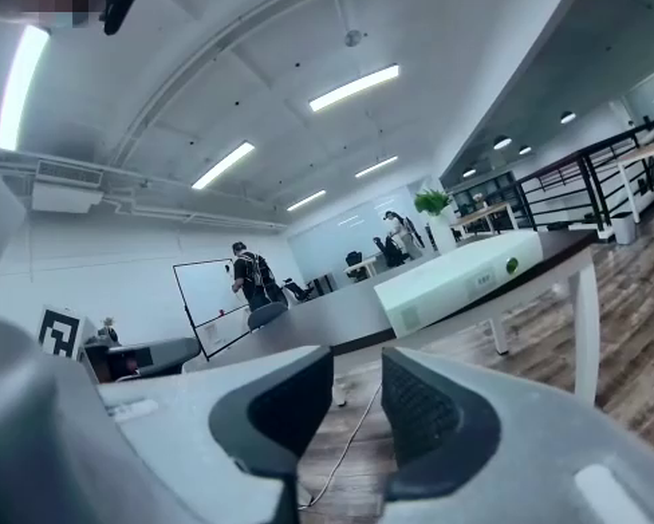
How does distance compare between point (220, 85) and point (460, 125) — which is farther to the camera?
point (460, 125)

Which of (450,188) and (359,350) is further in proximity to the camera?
(450,188)

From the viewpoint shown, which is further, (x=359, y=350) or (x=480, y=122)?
(x=480, y=122)

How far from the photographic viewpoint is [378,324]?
432 millimetres

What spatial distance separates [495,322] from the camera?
3.200 ft

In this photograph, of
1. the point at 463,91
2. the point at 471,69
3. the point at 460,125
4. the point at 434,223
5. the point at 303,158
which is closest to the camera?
the point at 434,223

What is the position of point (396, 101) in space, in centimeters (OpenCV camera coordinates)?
(141.8, -352.8, 349.8)

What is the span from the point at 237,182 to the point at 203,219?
1378mm

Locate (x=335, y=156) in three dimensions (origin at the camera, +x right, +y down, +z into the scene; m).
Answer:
(0.190, -3.014, 5.347)

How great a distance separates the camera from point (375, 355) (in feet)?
1.321

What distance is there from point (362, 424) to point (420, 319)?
3.865ft

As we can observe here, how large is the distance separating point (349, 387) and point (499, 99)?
3981 mm

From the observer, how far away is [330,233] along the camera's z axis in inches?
233.94

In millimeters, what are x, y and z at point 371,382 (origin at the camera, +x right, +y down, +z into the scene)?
(331, 965, 1473)

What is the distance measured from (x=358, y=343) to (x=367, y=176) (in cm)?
590.9

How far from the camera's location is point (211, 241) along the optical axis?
4573 millimetres

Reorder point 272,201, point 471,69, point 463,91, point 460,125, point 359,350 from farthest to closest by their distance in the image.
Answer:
point 272,201 → point 460,125 → point 463,91 → point 471,69 → point 359,350

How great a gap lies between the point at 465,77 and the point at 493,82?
0.677 metres

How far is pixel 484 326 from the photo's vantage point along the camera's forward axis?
1348 mm

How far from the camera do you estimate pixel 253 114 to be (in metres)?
2.926

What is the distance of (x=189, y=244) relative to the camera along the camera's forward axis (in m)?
4.030

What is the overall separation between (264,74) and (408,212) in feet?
15.564

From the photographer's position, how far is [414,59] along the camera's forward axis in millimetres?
2340
